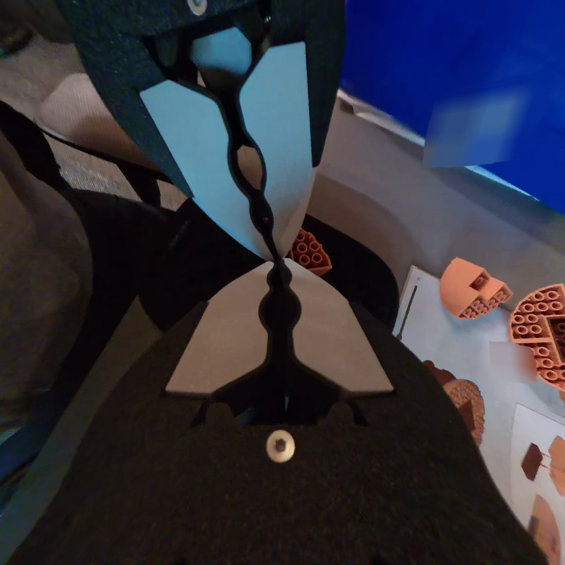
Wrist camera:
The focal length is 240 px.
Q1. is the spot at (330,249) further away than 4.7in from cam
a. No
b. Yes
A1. b. Yes

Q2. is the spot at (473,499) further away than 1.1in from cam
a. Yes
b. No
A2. a. Yes

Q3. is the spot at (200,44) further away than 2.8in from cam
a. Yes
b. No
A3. a. Yes

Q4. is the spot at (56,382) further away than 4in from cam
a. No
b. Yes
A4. b. Yes

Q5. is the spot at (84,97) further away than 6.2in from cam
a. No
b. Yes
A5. b. Yes

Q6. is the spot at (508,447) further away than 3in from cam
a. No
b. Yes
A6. b. Yes

